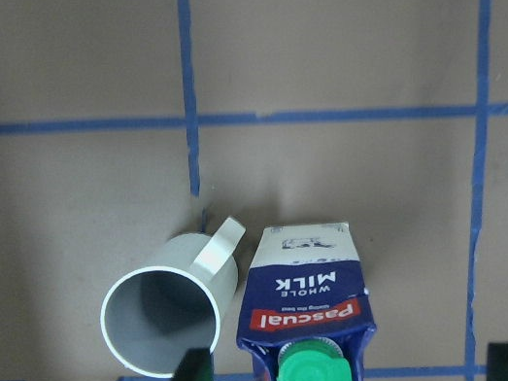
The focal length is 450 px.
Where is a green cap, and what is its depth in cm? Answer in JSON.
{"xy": [314, 368], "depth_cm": 21.1}
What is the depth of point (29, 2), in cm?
36.0
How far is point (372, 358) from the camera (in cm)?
41.9
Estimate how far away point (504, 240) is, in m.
0.399
